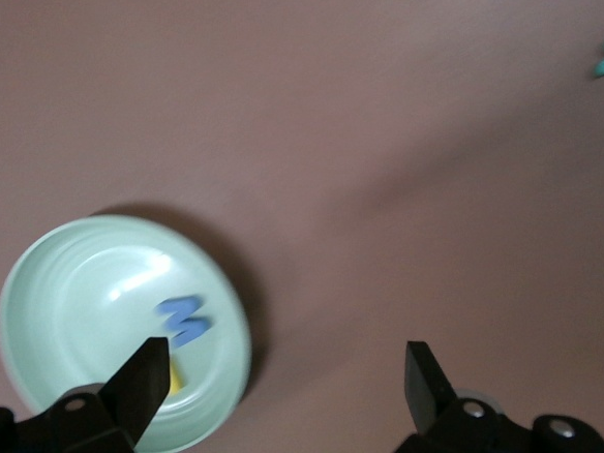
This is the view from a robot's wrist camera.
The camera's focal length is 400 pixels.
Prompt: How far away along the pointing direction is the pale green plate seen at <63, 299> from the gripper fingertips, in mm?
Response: 163 millimetres

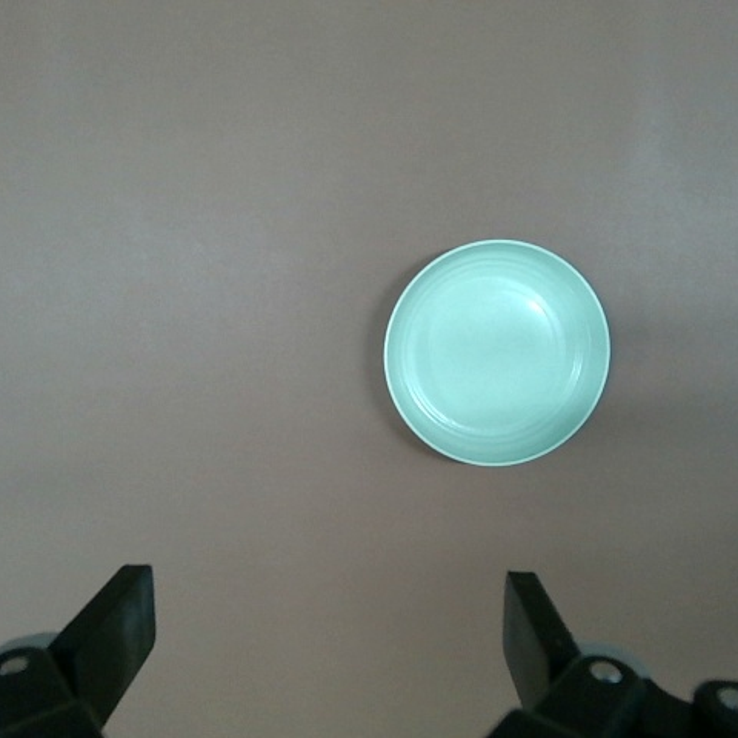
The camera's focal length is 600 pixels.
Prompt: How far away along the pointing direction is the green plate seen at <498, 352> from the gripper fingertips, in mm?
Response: 389 millimetres

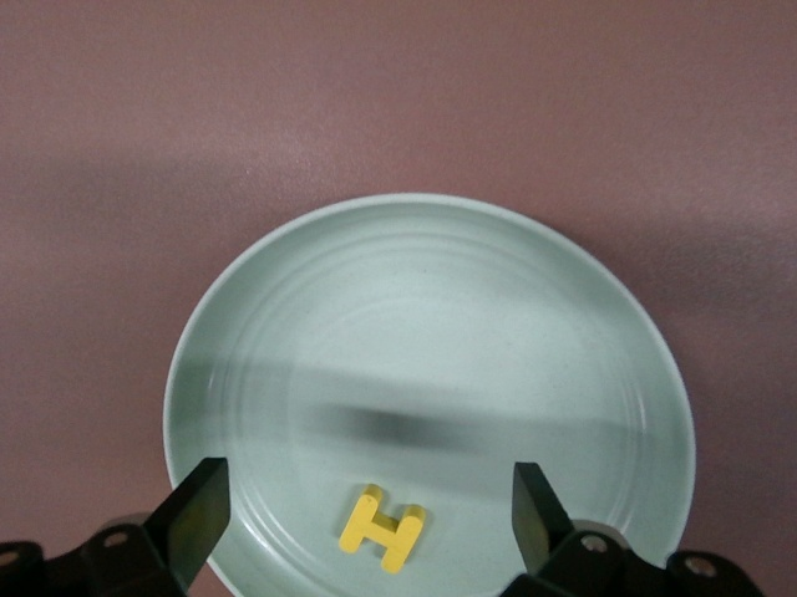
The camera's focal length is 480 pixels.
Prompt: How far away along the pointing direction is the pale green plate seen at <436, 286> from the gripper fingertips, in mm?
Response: 32 millimetres

